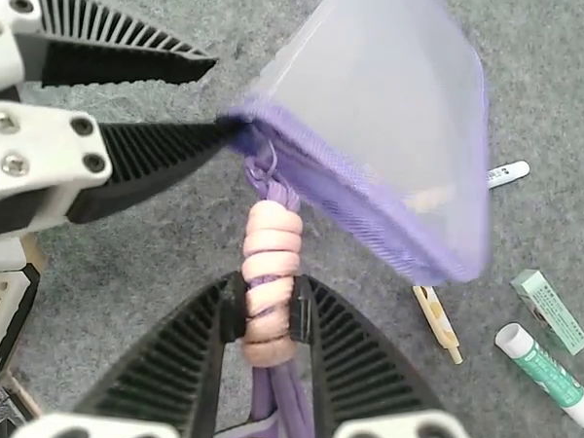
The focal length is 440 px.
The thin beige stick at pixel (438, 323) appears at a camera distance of two hundred eighty-four millimetres.
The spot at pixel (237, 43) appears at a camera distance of two hundred ninety-eight millimetres.
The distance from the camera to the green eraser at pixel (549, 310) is two hundred eighty-nine millimetres.
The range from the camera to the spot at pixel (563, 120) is three hundred twenty-two millimetres.
